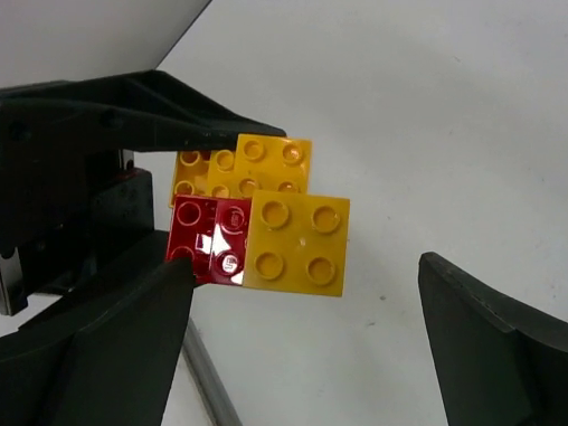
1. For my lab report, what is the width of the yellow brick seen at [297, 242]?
0.032 m
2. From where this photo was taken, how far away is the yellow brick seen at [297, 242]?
0.147 m
